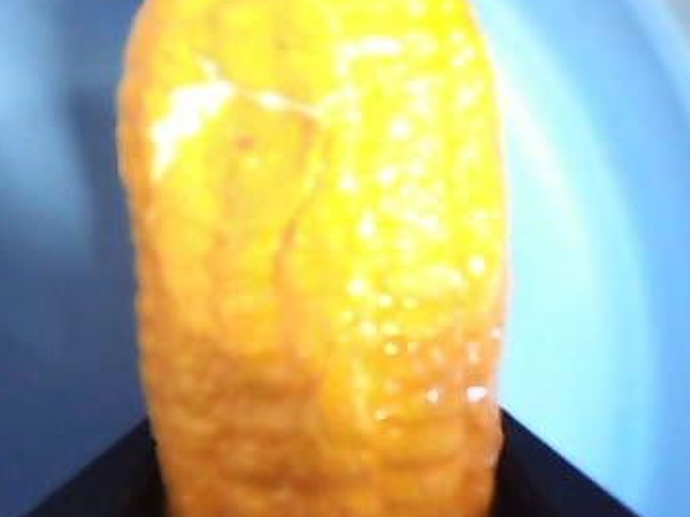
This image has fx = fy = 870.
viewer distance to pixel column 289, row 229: 0.09 m
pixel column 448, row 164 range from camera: 0.09 m
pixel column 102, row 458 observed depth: 0.11 m
